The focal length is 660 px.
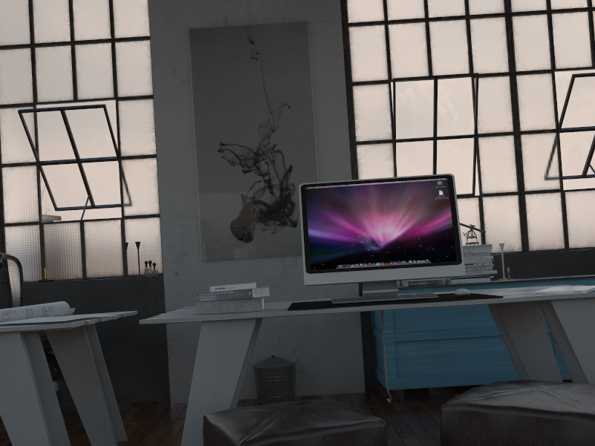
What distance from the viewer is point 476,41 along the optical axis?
16.6ft

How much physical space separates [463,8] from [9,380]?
4.13 m

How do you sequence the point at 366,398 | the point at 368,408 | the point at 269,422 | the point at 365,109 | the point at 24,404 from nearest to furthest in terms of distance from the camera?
the point at 269,422
the point at 24,404
the point at 368,408
the point at 366,398
the point at 365,109

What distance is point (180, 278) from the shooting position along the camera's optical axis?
4571 millimetres

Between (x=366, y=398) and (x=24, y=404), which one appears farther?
(x=366, y=398)

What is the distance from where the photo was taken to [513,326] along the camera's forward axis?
3.35 metres

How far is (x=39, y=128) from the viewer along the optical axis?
4763 mm

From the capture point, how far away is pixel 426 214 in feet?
9.84

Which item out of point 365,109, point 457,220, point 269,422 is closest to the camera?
point 269,422

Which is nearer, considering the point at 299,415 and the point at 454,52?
the point at 299,415

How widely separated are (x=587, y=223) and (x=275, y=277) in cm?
236

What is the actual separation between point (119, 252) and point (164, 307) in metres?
0.57

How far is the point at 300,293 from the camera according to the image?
15.0 ft

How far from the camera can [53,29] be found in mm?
5042

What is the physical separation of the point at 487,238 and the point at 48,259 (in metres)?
3.29

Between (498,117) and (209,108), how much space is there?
2.16 m

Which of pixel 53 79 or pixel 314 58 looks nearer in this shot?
pixel 314 58

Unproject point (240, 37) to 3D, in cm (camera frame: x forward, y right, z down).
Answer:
(470, -40, -130)

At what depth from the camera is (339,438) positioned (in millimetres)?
1806

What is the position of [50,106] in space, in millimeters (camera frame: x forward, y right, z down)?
(26101, -9779, -4601)

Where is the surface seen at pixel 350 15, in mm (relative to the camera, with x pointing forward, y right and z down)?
(5069, 397, -1566)

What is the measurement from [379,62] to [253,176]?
1.34m

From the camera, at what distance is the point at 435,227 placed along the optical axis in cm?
298
